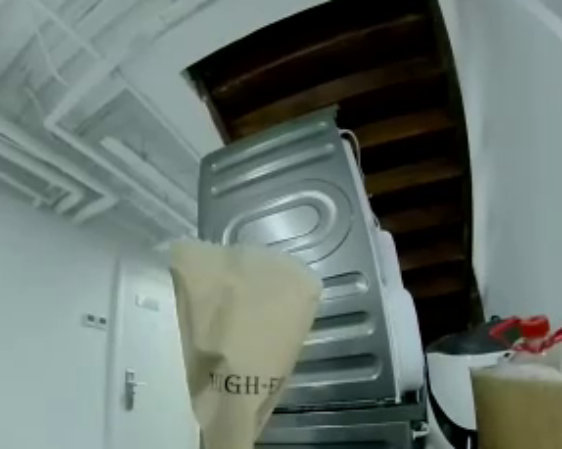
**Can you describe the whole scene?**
The camera looks up in a white room with pipes running across the ceiling. A metal panel with pressed ridges stands beneath the underside of a dark wooden staircase. A beige bag is in front of it, and a closed white door is on the left.

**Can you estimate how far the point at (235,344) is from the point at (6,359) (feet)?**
6.5

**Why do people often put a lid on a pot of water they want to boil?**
The lid keeps heat in, so the water boils sooner.

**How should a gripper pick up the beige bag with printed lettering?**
Pinch it gently but firmly by an edge so that it isn't torn or crushed.

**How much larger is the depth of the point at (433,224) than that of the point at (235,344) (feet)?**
5.6

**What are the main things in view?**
A lettered bag, a metal appliance, a door, pipes and wooden stairs.

